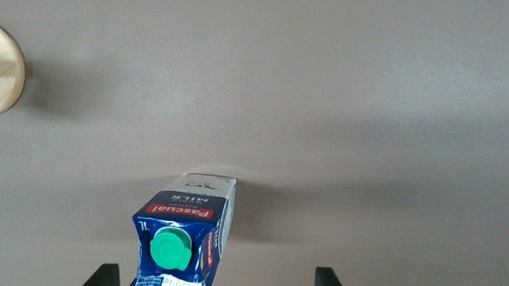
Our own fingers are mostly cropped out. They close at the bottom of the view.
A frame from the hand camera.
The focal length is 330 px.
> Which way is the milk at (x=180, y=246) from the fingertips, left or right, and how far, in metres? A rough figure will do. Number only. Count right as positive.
-0.04
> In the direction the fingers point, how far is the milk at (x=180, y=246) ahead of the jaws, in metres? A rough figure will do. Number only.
0.10
